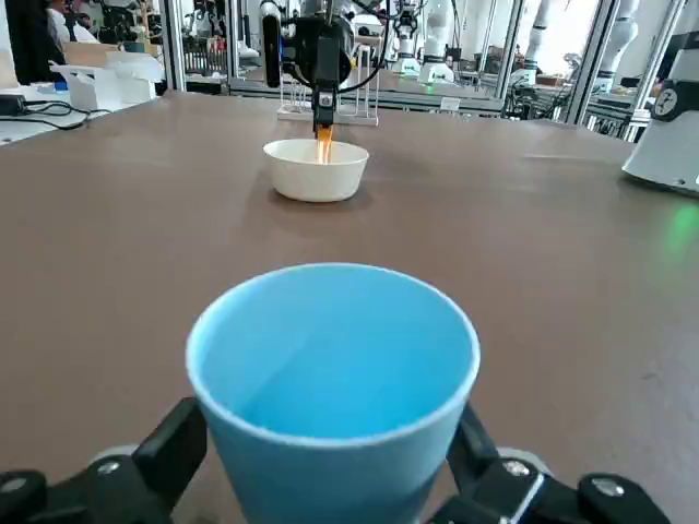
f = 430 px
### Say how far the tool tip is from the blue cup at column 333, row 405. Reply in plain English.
That's about 0.2 centimeters.

